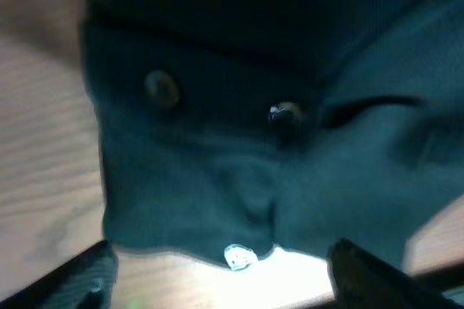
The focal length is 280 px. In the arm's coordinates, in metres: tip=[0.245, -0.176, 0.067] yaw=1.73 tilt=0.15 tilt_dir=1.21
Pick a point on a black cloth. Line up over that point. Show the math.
Black cloth: pixel (382, 64)
Going straight down, the gripper lands at: (211, 188)
Error right in the image ≈ 0.081 m
Error up in the image ≈ 0.049 m
Image right, in the arm's axes = (cos(yaw), sin(yaw)) = (cos(1.73), sin(1.73)) = (-0.159, 0.987)
Image up, in the arm's axes = (-sin(yaw), cos(yaw)) = (-0.987, -0.159)
Move = error right × image right + error up × image up = 0.081 × (-0.159, 0.987) + 0.049 × (-0.987, -0.159) = (-0.061, 0.072) m
New position = tip + move = (0.245, -0.176) + (-0.061, 0.072) = (0.184, -0.104) m
Length of the move = √((-0.061)² + 0.072²) = 0.094 m
Lined up before the move (within 0.02 m)? 0.094 ≥ 0.02, so no
